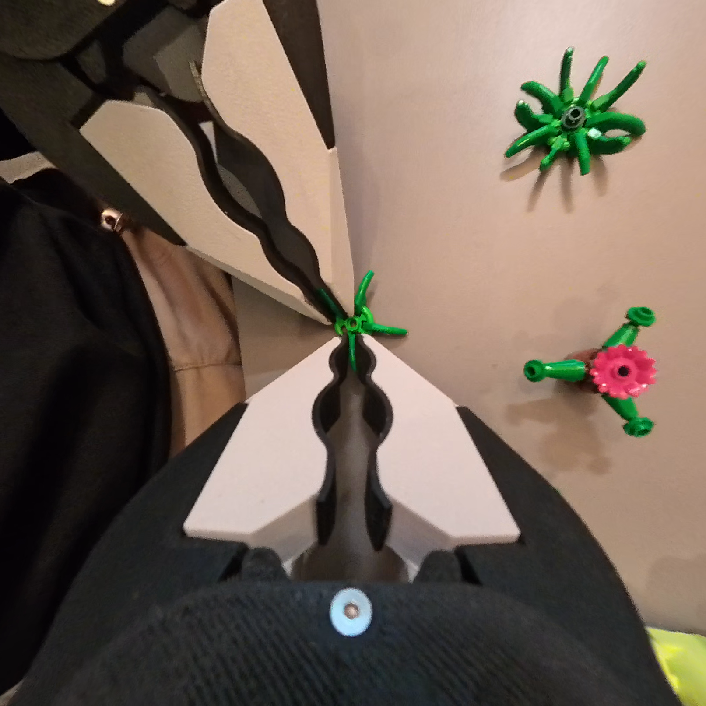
> Which one is deeper in the image, the green leafy rosette near (574, 118) or the pink flower near (622, 370)?
the green leafy rosette
> So which is further, the spot at (135, 457) or the spot at (625, 30)?
the spot at (135, 457)
> Which is the more distant of the spot at (566, 414) and the spot at (419, 256)?
the spot at (419, 256)
> Looking at this photo, what's the depth of the spot at (435, 313) in inches?
about 6.0 in
> the depth at the spot at (49, 337) in inches?
about 6.7 in
> Depth reading at the spot at (401, 19) in inches?
about 6.4 in
> how far the pink flower near (622, 370) from the green leafy rosette near (574, 118)
(Unit: inches)
about 3.7 in
> Compute the norm of the vector from the spot at (49, 337) to the spot at (566, 414). (Unit: inches)
about 9.2 in
